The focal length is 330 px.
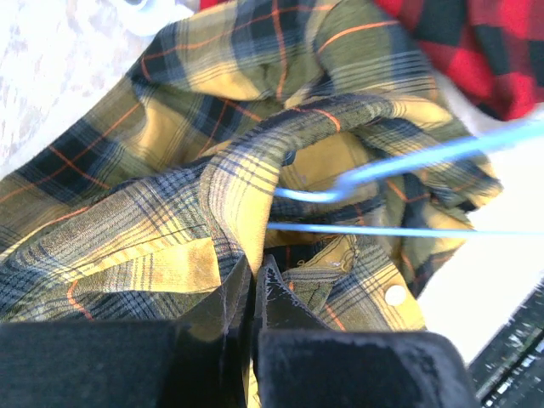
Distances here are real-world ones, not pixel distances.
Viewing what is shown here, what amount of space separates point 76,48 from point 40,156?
147mm

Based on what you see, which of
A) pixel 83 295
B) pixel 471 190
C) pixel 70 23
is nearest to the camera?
pixel 83 295

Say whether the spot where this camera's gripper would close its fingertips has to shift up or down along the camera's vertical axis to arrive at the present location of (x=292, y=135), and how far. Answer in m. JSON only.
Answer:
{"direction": "up", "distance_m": 0.054}

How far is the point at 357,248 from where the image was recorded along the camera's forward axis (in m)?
0.19

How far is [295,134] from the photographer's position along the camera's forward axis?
138mm

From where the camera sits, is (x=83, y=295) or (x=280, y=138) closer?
(x=280, y=138)

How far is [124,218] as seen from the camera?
0.564 ft

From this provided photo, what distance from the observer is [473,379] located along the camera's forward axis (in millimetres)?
352

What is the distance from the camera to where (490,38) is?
0.25m

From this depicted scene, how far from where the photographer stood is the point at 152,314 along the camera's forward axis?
17.2cm

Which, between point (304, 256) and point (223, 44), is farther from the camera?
point (223, 44)

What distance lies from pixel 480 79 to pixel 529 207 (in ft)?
0.45

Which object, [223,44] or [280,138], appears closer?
[280,138]

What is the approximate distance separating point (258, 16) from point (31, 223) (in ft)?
0.72

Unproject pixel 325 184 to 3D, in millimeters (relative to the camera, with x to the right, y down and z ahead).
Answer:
(32, -15, 214)

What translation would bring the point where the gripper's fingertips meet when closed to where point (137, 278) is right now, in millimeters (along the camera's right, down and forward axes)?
(-65, 13, 24)

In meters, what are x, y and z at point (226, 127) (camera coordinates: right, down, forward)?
(-0.047, -0.075, 0.309)

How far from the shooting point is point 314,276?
0.17 m

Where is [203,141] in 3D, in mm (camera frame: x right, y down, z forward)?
(-70, -63, 320)

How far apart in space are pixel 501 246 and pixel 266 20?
0.988ft

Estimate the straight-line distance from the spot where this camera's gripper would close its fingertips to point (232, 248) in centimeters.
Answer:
1.3

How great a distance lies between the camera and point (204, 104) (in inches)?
12.40

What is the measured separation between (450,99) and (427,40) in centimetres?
6.5

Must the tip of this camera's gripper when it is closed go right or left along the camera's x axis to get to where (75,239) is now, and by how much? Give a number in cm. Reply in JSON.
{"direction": "left", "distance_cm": 9.4}

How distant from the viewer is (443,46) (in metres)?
0.27

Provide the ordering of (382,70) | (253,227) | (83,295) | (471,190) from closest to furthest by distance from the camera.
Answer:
(253,227)
(83,295)
(382,70)
(471,190)

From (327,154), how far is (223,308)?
0.15m
